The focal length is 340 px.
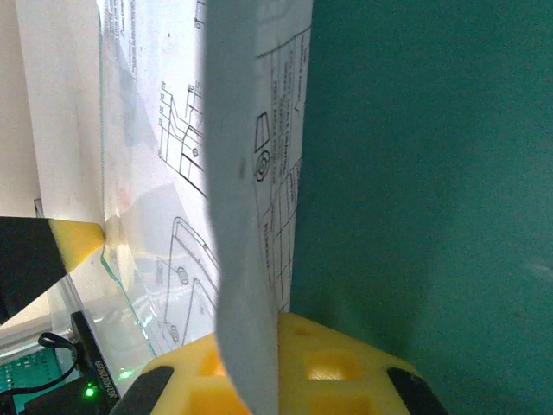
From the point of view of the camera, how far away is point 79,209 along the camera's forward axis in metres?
0.29

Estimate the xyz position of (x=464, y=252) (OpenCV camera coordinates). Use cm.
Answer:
(3.5, 0.8, 6.2)

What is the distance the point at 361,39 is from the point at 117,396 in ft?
1.23

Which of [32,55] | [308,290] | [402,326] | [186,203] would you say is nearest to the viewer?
[402,326]

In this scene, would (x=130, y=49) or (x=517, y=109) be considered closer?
(x=517, y=109)

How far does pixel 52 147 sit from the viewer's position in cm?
34.2

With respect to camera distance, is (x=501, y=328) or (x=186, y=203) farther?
(x=186, y=203)

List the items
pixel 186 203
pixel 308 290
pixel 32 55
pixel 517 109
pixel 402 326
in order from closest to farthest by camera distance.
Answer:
pixel 517 109
pixel 402 326
pixel 308 290
pixel 186 203
pixel 32 55

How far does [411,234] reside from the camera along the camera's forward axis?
0.227 feet

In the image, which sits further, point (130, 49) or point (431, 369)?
point (130, 49)

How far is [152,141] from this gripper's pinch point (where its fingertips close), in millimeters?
99

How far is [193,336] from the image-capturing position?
6.23 inches

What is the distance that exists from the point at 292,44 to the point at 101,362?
0.38 metres

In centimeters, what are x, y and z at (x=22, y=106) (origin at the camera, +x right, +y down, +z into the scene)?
(-31.9, -12.7, 42.4)

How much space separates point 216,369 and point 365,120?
6.1 centimetres

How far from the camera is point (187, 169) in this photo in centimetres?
12.8

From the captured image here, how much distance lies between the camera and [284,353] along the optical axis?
2.71 inches

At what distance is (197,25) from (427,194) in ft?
0.28

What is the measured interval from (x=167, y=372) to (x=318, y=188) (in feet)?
0.17

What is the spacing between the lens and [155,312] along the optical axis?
191 mm

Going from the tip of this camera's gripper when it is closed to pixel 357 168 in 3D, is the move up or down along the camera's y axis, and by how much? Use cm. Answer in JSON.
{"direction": "up", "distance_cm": 4.2}

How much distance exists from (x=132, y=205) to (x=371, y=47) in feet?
0.50

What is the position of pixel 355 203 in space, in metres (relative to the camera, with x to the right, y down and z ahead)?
(0.019, -0.001, 0.078)

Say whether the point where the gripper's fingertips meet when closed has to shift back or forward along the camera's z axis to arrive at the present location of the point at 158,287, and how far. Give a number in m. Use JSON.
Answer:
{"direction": "forward", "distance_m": 0.084}

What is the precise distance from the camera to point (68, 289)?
16.62 inches

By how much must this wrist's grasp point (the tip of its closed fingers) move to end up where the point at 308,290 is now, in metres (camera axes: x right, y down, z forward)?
(0.008, -0.010, 0.002)

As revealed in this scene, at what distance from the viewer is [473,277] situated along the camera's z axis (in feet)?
0.20
